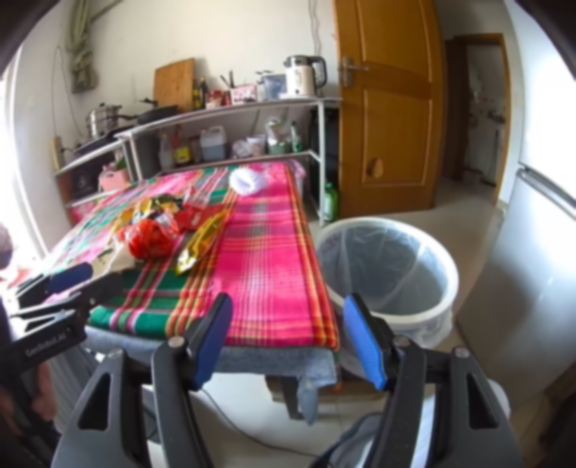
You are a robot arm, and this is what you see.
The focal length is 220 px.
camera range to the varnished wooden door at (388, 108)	39 in.
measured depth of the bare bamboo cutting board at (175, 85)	40 in.
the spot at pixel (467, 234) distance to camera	46 in.
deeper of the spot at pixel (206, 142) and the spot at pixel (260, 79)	The spot at pixel (206, 142).
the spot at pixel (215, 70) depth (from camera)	42 in.
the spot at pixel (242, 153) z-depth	50 in.
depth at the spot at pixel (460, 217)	53 in.
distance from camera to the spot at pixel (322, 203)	49 in.
